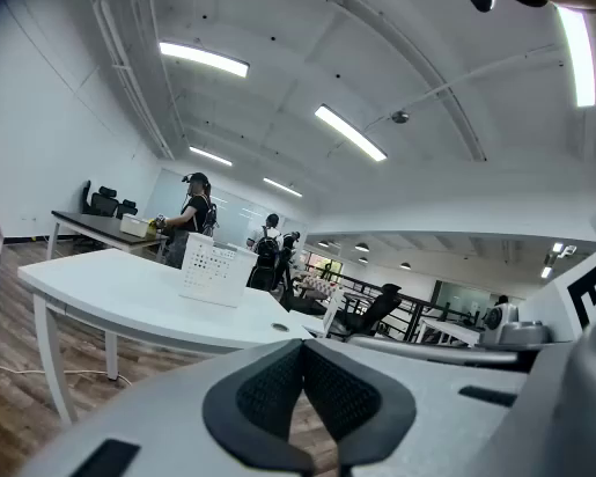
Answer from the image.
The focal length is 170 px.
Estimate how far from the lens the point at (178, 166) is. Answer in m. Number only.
4.79

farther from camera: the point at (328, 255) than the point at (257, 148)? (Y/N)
Y.

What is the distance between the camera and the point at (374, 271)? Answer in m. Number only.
5.84

